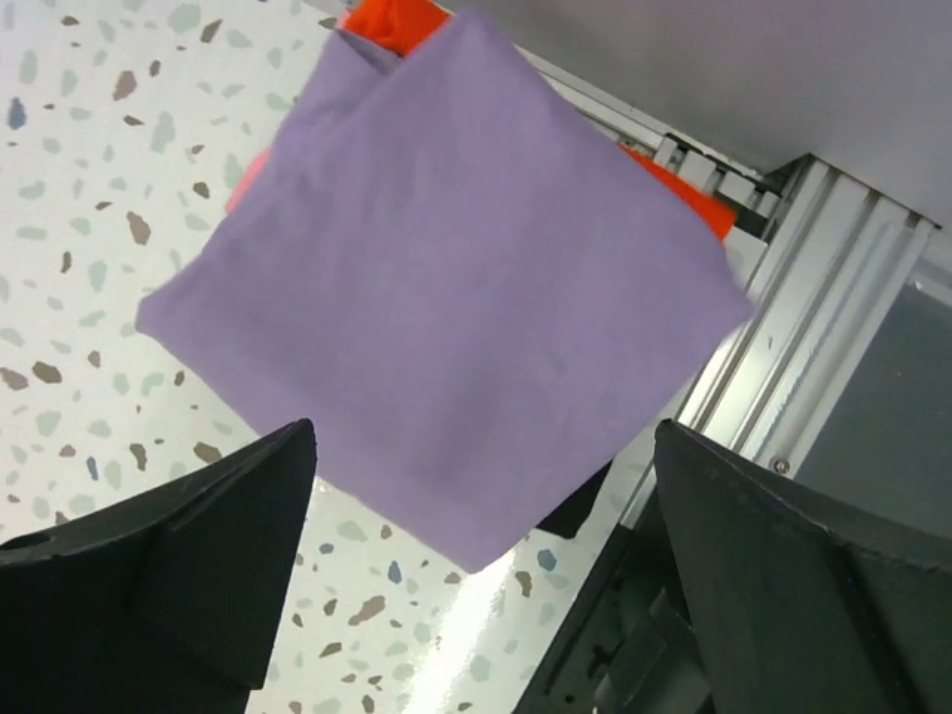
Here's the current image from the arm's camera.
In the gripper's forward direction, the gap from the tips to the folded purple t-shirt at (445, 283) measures 13.8 cm.
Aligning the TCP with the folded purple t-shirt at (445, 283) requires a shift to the left.
